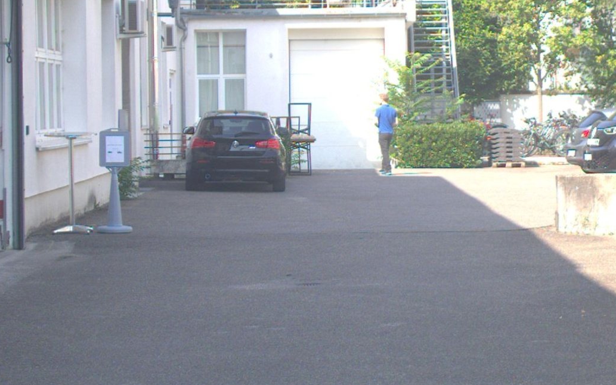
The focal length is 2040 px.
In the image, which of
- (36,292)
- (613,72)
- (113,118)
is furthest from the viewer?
(613,72)

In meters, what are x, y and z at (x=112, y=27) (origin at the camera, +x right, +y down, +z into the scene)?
(-2.78, -2.33, 29.05)

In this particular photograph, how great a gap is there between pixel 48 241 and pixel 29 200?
1.94 feet

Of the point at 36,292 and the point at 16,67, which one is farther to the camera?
the point at 16,67

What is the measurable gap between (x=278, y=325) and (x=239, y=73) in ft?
124

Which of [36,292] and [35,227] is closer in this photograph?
[36,292]

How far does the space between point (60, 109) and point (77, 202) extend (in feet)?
4.28

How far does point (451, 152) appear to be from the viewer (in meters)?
49.5

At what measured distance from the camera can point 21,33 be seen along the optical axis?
22079 millimetres

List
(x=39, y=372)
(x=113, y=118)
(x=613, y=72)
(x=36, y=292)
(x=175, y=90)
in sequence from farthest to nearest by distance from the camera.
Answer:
(x=613, y=72) → (x=175, y=90) → (x=113, y=118) → (x=36, y=292) → (x=39, y=372)

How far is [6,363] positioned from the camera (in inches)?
493

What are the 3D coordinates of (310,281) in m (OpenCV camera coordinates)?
(0.02, 0.80, 18.51)

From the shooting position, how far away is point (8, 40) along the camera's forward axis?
870 inches

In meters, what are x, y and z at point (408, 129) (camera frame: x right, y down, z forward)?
(2.20, -1.37, 44.55)

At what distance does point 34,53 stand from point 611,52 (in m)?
41.1

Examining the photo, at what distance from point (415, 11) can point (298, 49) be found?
3110mm

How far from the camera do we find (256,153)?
3557 centimetres

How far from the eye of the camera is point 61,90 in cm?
2629

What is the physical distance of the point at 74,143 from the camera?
25.3 meters

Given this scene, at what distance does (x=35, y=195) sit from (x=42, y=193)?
36 centimetres

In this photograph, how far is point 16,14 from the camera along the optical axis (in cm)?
2208

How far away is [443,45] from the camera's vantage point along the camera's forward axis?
2275 inches
